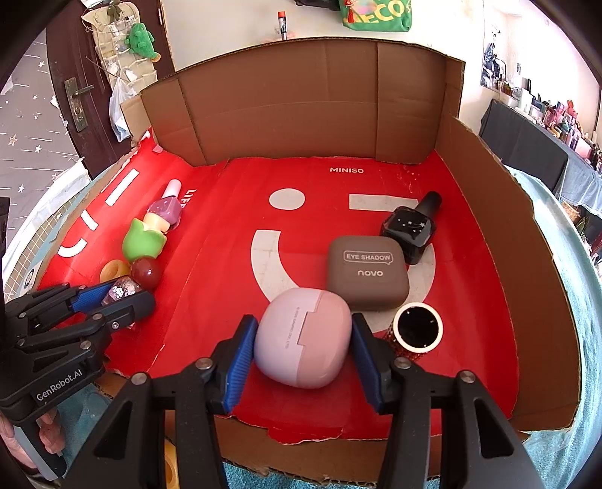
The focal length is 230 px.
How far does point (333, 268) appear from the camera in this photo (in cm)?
12.9

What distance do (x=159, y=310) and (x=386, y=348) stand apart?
0.146 m

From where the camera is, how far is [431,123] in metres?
0.175

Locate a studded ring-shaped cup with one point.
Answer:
(415, 329)

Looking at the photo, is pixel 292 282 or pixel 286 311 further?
pixel 292 282

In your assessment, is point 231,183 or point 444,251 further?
point 231,183

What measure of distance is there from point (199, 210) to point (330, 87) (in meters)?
0.174

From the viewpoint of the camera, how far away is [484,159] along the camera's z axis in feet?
0.354

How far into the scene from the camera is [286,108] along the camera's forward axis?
0.648 feet

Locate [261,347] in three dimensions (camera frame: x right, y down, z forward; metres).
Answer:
(-0.018, 0.039, 0.098)

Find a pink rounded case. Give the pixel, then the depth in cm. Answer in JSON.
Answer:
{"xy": [303, 338], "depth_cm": 9.5}

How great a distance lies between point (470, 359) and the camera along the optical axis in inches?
3.85

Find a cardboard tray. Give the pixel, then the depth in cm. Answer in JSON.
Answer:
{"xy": [301, 105], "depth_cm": 19.2}

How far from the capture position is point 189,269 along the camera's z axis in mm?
159

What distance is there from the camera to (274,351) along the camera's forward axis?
0.094 meters

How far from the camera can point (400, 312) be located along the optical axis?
97 mm

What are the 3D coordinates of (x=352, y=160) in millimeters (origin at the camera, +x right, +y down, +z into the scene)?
(55, -109, 229)

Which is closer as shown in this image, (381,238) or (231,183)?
(381,238)

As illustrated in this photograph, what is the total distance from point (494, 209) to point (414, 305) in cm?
8.7

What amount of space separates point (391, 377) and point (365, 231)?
12.0 centimetres

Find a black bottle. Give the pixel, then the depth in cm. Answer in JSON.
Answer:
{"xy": [412, 233], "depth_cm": 13.7}
